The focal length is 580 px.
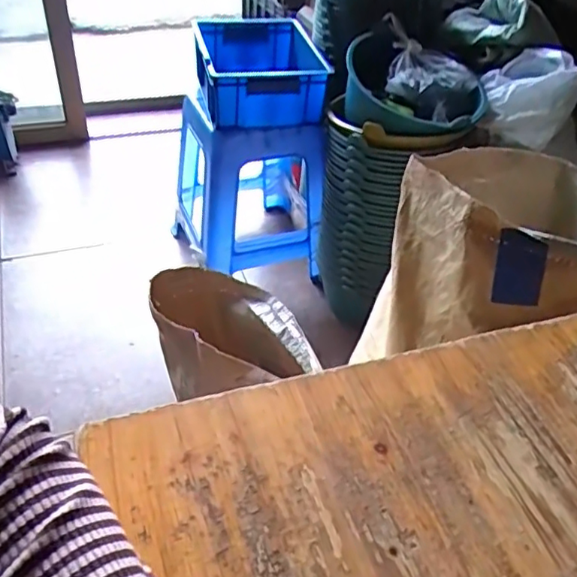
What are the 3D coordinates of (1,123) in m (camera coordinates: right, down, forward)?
(-0.879, -0.505, 1.789)

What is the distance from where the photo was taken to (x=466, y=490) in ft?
1.095

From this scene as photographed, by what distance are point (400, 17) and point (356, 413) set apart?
1118mm

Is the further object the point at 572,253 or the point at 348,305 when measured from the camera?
the point at 348,305

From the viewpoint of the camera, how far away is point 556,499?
33.5cm

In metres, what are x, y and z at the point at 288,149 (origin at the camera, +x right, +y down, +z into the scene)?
(-0.001, -0.330, 1.393)

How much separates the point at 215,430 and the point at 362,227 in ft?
3.140

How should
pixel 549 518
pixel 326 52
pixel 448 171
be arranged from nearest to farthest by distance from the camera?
pixel 549 518 → pixel 448 171 → pixel 326 52

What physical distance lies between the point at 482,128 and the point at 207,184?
0.660m

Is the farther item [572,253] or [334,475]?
[572,253]

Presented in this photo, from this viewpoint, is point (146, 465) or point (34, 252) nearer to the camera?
point (146, 465)

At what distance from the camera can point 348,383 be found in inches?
15.25

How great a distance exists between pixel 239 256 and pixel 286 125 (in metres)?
0.341

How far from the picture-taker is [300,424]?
1.182 feet

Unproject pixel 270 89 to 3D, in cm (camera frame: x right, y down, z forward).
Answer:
(-3.9, -43.5, 127.9)

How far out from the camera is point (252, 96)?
4.132 feet

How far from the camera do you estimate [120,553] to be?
0.256 metres

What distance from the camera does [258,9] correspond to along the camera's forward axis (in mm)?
2533

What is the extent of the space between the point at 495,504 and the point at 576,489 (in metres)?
0.052

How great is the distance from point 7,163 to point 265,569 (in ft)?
6.164

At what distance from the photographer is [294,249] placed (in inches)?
61.31

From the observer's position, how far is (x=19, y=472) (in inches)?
10.22

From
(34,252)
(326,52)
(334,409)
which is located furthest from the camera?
(34,252)
